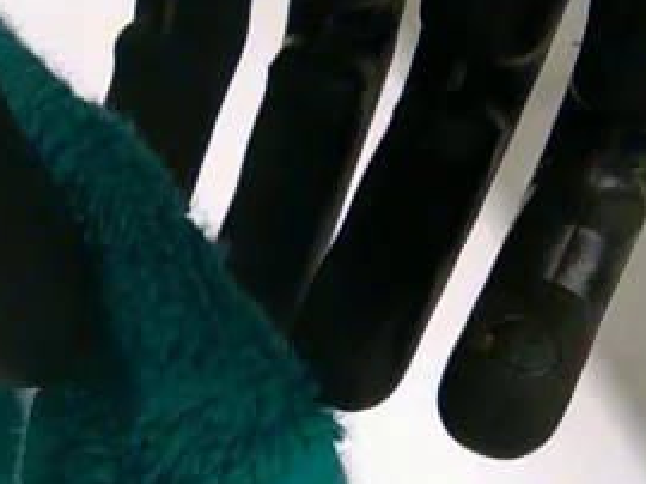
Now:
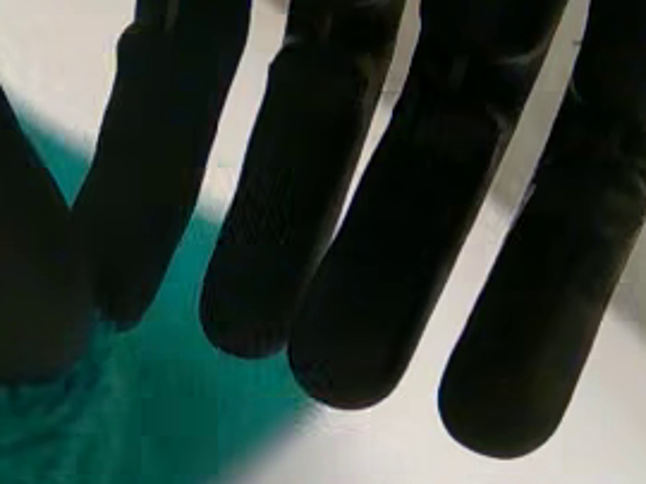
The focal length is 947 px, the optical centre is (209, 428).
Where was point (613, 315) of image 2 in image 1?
hidden
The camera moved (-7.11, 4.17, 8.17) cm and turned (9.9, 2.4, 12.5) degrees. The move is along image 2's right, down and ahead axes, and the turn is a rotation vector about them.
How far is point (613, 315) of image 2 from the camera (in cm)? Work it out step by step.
Match in image 1: hidden, so can't triangulate
Estimated depth ~ 60.0 cm
